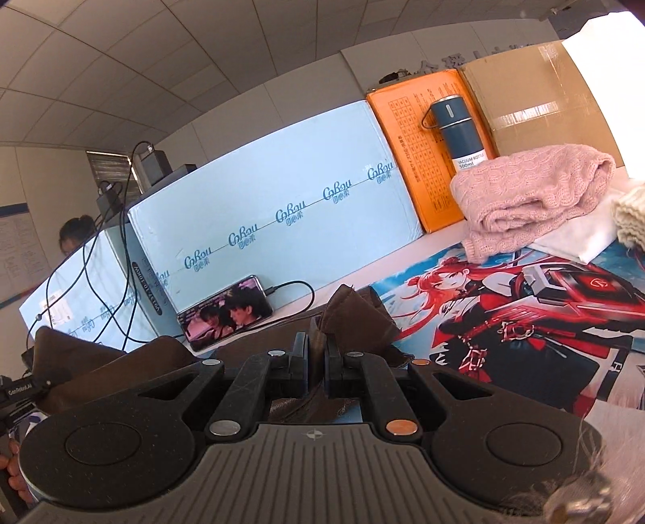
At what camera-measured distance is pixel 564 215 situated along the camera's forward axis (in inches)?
9.48

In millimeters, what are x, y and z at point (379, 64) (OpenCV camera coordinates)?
(918, -2767, 3343)

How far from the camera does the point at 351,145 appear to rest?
0.48m

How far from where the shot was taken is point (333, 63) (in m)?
3.42

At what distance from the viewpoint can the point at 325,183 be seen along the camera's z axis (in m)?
0.48

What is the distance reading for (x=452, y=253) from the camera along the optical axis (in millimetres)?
386

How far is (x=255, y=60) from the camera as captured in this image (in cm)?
283.9

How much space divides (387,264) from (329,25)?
134.55 inches

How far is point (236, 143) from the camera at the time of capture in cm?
373.5

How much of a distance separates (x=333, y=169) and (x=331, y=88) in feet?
12.46

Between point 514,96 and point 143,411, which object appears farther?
point 514,96

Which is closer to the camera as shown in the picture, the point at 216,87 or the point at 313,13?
the point at 313,13

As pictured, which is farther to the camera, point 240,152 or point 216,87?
point 216,87

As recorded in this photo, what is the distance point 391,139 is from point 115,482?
0.55 meters

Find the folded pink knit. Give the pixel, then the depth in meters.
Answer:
(532, 194), 0.247 meters

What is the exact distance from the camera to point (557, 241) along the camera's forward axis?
241mm

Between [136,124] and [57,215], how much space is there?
4.955 feet

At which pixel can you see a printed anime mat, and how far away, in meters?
[524,315], 0.198 meters

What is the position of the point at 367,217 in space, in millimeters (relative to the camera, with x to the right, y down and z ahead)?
(93, -87, 502)
